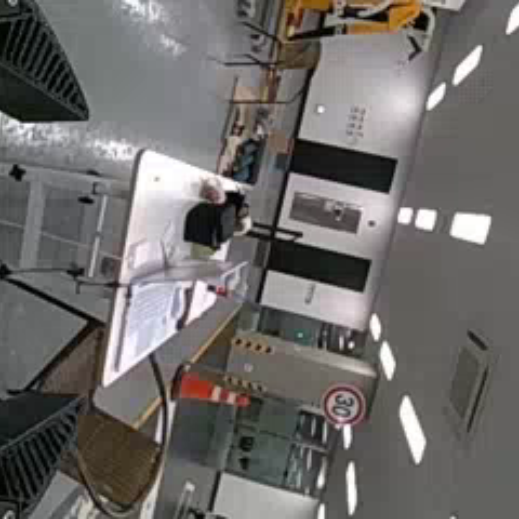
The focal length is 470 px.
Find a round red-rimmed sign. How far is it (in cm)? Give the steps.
Pixel: (344, 398)
Endpoints: (323, 405), (364, 405)
Apparent span = 364 - 323 = 41 px
Physical span ≈ 44.5 cm
Depth = focal length · physical span / apparent span = 470 · 44.5 / 41 = 510.1 cm
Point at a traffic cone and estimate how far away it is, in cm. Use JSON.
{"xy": [197, 390], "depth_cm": 490.2}
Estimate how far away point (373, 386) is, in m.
7.806
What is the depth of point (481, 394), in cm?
373.6
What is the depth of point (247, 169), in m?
5.343
